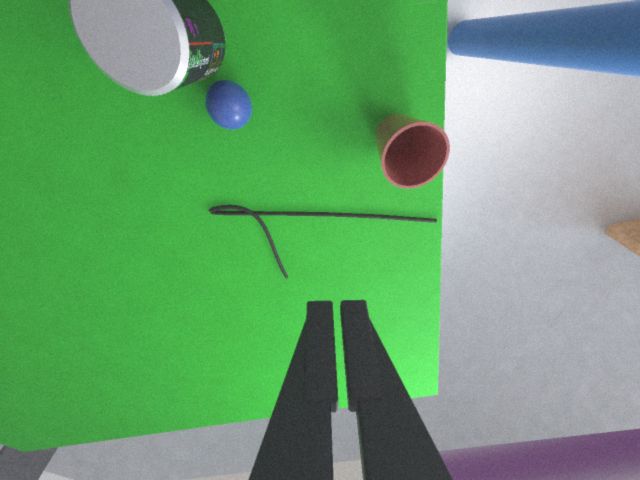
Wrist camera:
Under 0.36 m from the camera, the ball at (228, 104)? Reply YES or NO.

YES.

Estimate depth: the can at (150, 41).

Roughly 0.180 m.

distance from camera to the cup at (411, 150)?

Depth: 0.321 m.

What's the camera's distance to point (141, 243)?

0.418 m, roughly.

